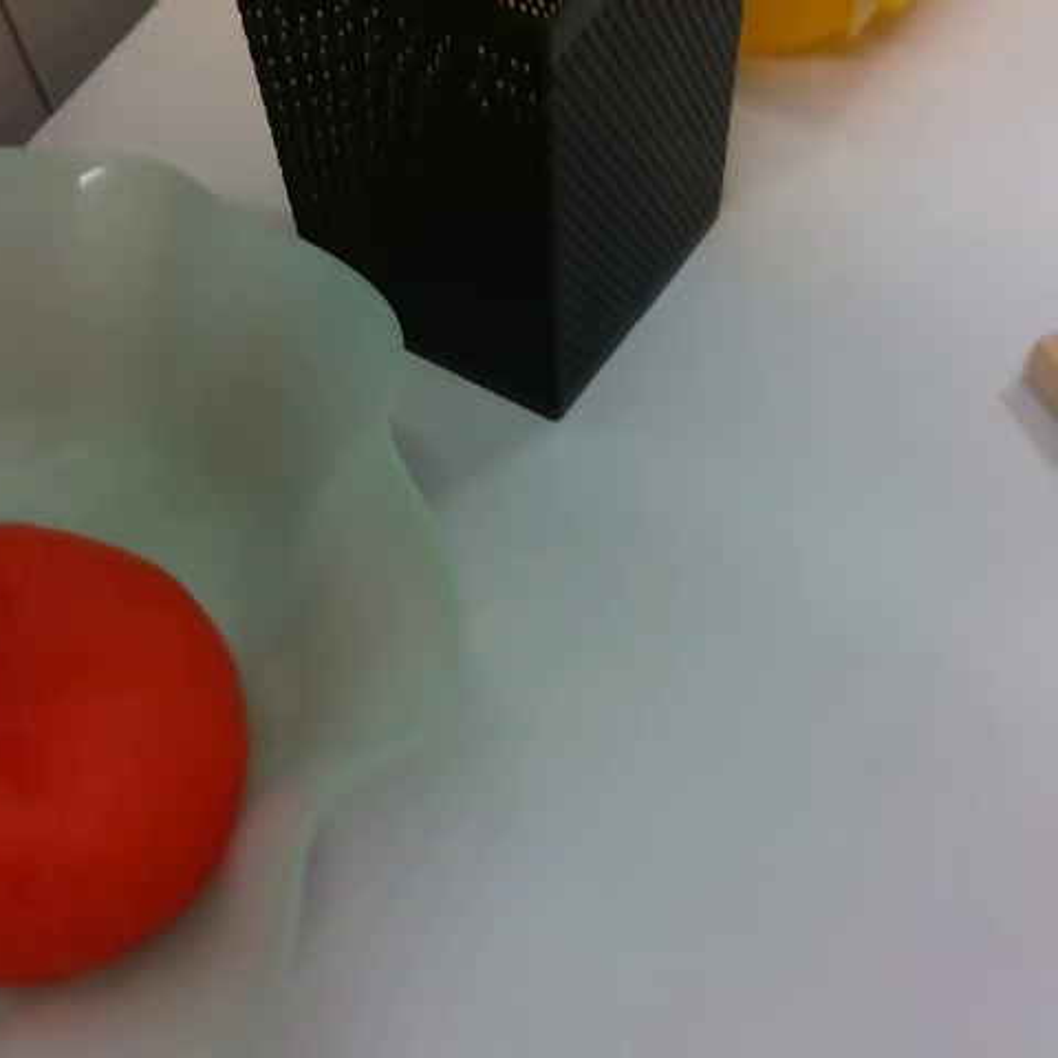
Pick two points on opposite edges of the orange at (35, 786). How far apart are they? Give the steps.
Actual span ≈ 8.2 cm
Opposite edges: (2, 525), (60, 980)
Span in pixels = √((60 - 2)² + (980 - 525)²) = 459 px
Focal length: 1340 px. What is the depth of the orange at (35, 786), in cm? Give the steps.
Distance = focal length × actual span / span in pixels = 1340 × 8.2 / 459 = 23.9 cm
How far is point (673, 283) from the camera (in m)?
0.32
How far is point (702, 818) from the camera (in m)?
0.25
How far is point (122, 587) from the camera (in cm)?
24.8
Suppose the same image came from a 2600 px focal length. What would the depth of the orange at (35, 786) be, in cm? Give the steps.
Distance = focal length × actual span / span in pixels = 2600 × 8.2 / 459 = 46.4 cm
